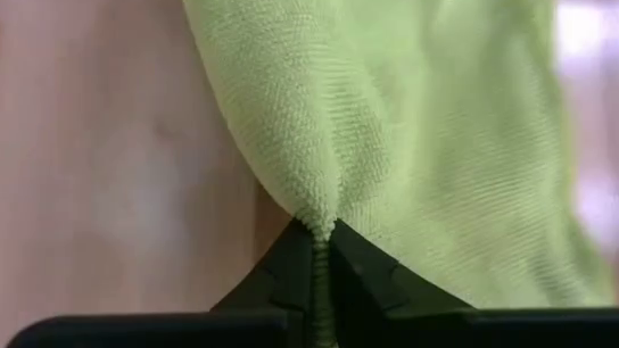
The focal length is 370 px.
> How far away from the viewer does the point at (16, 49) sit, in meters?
Somewhere near 0.116m.
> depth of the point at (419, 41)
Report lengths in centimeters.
15.4cm or so.
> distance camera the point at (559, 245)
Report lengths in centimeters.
That's 16.1cm.
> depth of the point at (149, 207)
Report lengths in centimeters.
Close to 12.3cm.
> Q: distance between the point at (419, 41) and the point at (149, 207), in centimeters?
About 12.3cm apart.
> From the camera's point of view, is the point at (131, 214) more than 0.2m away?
No.
